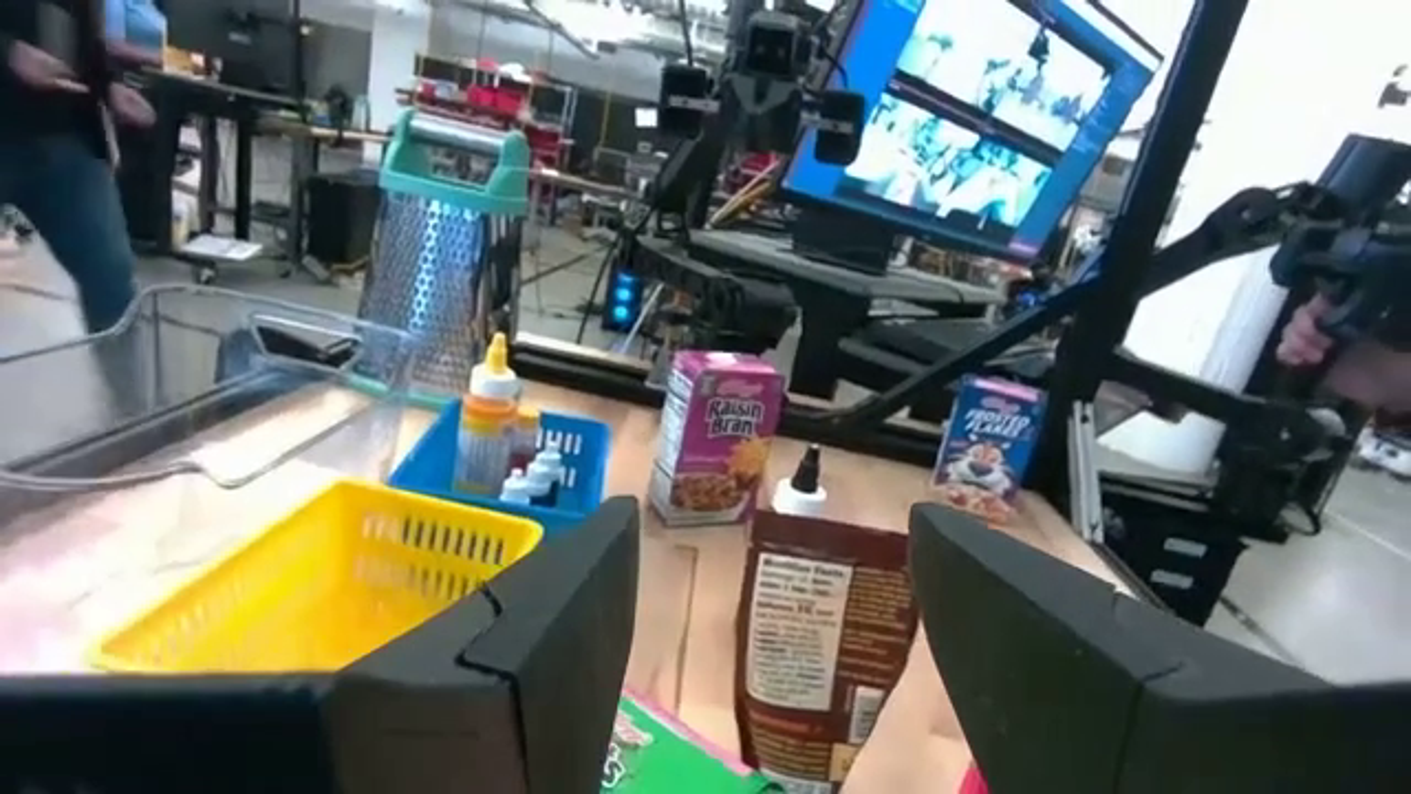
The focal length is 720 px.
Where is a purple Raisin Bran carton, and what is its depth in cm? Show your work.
Location: (722, 433)
Edges: (658, 430), (768, 449)
Apparent span = √((768 - 658)² + (449 - 430)²) = 112 px
Real span ≈ 8.6 cm
Depth = focal length × real span / apparent span = 720 × 8.6 / 112 = 55.3 cm
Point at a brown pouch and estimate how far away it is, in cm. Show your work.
Location: (805, 631)
Edges: (736, 643), (902, 668)
Apparent span = √((902 - 736)² + (668 - 643)²) = 168 px
Real span ≈ 7.0 cm
Depth = focal length × real span / apparent span = 720 × 7.0 / 168 = 30.0 cm
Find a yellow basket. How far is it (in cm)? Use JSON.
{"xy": [309, 578], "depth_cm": 34.4}
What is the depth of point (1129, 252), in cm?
69.5
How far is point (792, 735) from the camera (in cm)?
30.8
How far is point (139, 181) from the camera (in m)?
3.097
